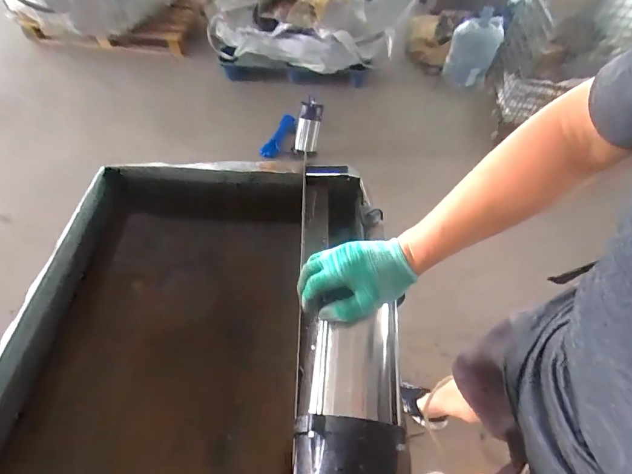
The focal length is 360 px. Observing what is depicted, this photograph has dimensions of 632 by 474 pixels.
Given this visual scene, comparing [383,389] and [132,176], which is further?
[132,176]

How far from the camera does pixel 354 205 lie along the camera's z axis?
0.823 meters

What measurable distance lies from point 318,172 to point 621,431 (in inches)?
23.28

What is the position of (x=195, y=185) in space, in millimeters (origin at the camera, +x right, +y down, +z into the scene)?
(-277, -120, 829)

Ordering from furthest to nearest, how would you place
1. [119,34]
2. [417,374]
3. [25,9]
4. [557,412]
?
[119,34]
[25,9]
[417,374]
[557,412]

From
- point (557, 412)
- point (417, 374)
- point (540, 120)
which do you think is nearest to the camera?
point (557, 412)

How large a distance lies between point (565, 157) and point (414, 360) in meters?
1.089

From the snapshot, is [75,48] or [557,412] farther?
[75,48]

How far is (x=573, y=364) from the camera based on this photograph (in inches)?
12.80

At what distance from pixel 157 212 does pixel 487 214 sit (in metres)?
0.734

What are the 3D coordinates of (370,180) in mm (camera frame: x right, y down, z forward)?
(288, -298, 1890)

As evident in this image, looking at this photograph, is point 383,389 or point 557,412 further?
point 383,389

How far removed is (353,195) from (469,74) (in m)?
1.848

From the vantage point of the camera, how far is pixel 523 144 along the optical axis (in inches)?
15.68

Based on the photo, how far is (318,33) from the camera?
191.4cm

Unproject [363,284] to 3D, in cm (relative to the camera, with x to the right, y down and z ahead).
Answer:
(5.8, 5.8, 43.5)

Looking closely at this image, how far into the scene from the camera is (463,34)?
79.76 inches

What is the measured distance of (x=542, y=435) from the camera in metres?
0.368

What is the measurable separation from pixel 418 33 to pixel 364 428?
8.569ft

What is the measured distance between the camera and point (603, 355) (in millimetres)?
286

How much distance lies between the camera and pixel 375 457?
0.364m

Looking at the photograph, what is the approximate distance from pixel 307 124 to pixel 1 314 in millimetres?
1446

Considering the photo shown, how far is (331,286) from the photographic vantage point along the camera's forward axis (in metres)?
0.438
